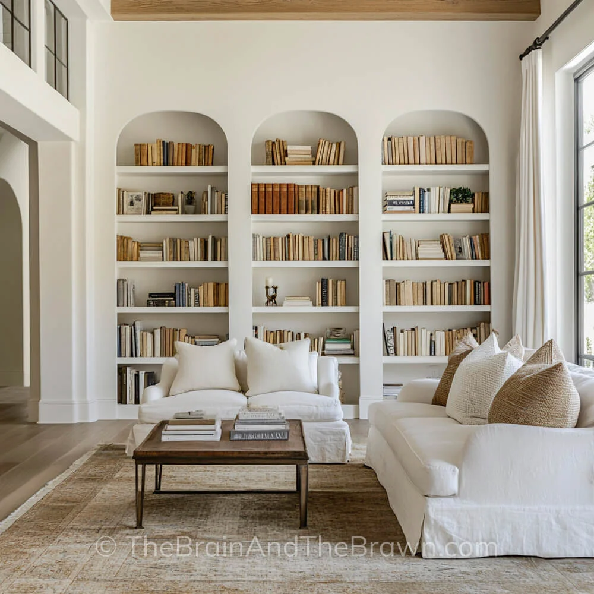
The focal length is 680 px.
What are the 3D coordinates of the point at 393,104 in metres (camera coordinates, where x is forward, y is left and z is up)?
(6.26, -0.89, 1.78)

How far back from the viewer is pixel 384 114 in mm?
6262

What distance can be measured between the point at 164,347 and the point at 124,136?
2093 mm

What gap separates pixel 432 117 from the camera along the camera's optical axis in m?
6.57

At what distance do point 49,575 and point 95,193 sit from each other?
4.24 metres

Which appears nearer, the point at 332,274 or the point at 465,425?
the point at 465,425

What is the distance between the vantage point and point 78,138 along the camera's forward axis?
6074 millimetres

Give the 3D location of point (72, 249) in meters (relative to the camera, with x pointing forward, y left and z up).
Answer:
(6.03, 2.00, 0.43)

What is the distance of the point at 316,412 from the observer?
4.52 meters

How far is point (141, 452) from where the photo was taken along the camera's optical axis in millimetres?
3133

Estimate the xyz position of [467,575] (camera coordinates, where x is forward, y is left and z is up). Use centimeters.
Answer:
(263, -66, -108)

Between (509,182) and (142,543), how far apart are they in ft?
15.5

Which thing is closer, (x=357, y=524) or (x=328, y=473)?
(x=357, y=524)

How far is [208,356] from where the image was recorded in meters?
4.93

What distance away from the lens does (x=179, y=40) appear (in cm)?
628

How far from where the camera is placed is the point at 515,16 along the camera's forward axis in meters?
6.14

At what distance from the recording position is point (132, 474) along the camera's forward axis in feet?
13.6

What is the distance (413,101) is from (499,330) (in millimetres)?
2264

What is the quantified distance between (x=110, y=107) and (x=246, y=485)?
13.0 feet

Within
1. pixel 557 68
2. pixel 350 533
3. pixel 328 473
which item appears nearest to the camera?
pixel 350 533

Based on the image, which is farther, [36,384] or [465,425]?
[36,384]

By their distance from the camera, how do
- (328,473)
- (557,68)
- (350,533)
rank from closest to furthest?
(350,533), (328,473), (557,68)

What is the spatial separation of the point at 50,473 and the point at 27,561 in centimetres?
154
